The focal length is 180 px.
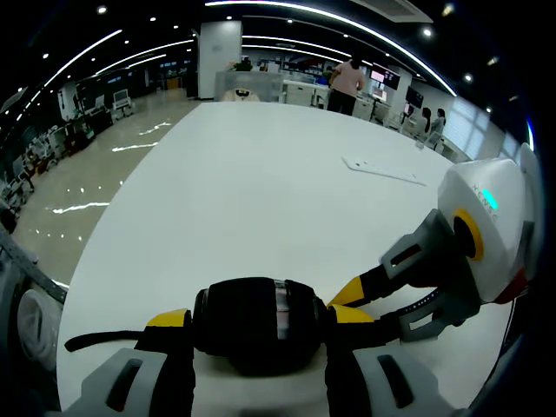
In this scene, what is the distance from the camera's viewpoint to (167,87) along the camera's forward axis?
161.02 inches

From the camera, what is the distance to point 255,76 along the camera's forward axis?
1134 millimetres

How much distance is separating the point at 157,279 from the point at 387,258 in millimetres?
218

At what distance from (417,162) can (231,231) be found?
72.1cm

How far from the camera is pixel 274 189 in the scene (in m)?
0.275

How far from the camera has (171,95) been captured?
13.051ft

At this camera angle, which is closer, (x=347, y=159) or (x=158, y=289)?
(x=158, y=289)

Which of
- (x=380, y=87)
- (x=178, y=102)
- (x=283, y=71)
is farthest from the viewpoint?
(x=283, y=71)

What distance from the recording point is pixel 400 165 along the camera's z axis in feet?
1.424

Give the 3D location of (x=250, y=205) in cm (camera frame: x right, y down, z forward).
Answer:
(-2.3, -1.9, 24.7)

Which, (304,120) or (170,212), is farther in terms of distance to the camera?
(304,120)

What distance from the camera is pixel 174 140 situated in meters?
0.378

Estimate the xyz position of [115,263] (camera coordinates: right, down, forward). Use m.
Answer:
(-0.185, 0.053, 0.162)

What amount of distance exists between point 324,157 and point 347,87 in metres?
2.778

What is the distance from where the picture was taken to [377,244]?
222mm

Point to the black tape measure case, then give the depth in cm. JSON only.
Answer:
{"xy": [259, 323], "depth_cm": 7.3}

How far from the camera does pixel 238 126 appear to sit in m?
0.454

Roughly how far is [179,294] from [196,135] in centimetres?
38.0

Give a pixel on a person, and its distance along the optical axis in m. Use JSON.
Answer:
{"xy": [347, 82], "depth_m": 2.035}
